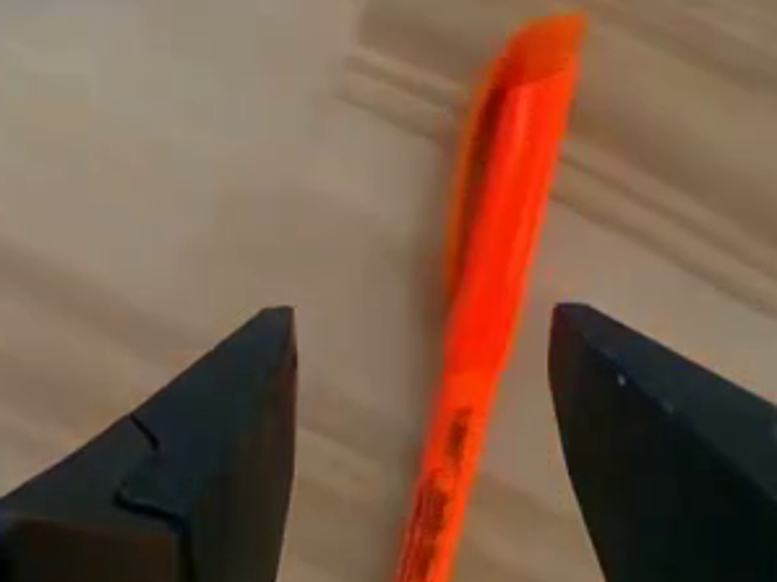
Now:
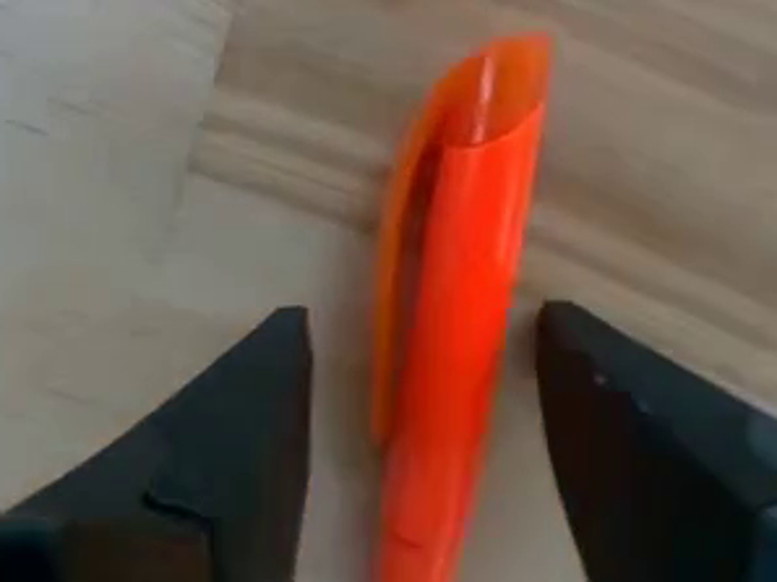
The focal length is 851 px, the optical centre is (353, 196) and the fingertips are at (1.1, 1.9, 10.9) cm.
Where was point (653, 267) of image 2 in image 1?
[655, 190]
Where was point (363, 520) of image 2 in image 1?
[427, 358]
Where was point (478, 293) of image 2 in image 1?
[517, 215]
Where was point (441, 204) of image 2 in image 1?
[496, 149]
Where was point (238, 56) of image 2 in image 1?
[372, 23]
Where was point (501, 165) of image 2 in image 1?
[541, 122]
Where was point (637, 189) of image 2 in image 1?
[645, 133]
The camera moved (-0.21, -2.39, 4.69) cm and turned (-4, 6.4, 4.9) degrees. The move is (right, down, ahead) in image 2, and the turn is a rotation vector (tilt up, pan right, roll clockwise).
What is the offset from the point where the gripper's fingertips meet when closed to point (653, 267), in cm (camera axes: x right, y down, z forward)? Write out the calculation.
Same point in image 1: (655, 190)
Lens distortion: small
With the camera's turn undone = (655, 190) rotated by (4, -6.4, -4.9) degrees = (549, 111)
Shift in y = 111 - 267 = -156 px
Pixels from centre = 111 - 196 = -85 px
Depth = (focal length * move down - pixels from centre * move ahead) / shift = (851 * (-2.39) - (-85) * 4.69) / (-156) = (-2033.89 - (-398.65)) / (-156) = -1635.24 / (-156) = 10.5 cm
Right of the camera = (x - centre x) * depth / focal length = (653 - 353) * 10.5 / 851 = 3.7 cm
Down from the camera = (y - centre y) * depth / focal length = (267 - 196) * 10.5 / 851 = 0.9 cm
Offset = (right, down, depth) - fingertips = (3.7, 0.9, 10.5) - (1.1, 1.9, 10.9) = (2.6, -1.0, -0.4) cm
Between the fingers? maybe
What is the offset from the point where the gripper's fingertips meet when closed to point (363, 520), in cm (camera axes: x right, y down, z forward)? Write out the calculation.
Same point in image 1: (427, 358)
Lens distortion: small
With the camera's turn undone = (427, 358) rotated by (4, -6.4, -4.9) degrees = (342, 294)
Shift in y = 294 - 520 = -226 px
Pixels from centre = 294 - 196 = 98 px
Depth = (focal length * move down - pixels from centre * move ahead) / shift = (851 * (-2.39) - 98 * 4.69) / (-226) = (-2033.89 - 459.62) / (-226) = -2493.51 / (-226) = 11.0 cm
Right of the camera = (x - centre x) * depth / focal length = (363 - 353) * 11.0 / 851 = 0.1 cm
Down from the camera = (y - centre y) * depth / focal length = (520 - 196) * 11.0 / 851 = 4.2 cm
Offset = (right, down, depth) - fingertips = (0.1, 4.2, 11.0) - (1.1, 1.9, 10.9) = (-1.0, 2.3, 0.1) cm
Between the fingers? no
